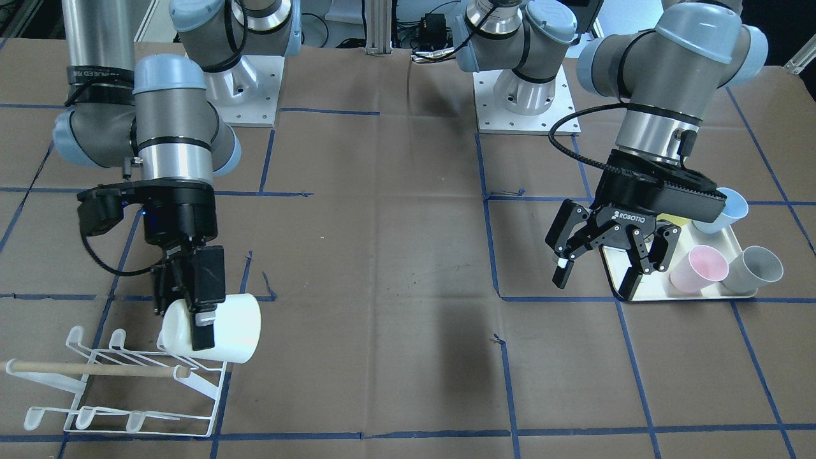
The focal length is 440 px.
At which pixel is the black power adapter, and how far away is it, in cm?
(433, 25), 223.5 cm
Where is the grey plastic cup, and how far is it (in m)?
(754, 268), 0.879 m
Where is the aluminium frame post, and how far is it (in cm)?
(378, 13), 109.0 cm
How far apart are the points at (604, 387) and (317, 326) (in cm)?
53.2
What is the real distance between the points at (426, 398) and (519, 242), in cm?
37.4
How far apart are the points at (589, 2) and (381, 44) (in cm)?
137.1
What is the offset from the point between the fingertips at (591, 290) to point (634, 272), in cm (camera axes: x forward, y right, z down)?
-0.5, 5.0, -2.3
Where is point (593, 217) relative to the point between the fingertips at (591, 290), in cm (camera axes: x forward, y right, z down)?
-4.4, -1.6, -8.9
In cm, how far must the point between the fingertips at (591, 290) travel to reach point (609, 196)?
12.6
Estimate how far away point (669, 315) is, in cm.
86.7
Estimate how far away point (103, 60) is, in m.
0.566
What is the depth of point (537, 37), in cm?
93.4
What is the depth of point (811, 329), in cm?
86.5
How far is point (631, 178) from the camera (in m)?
0.473
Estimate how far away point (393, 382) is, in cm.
77.7
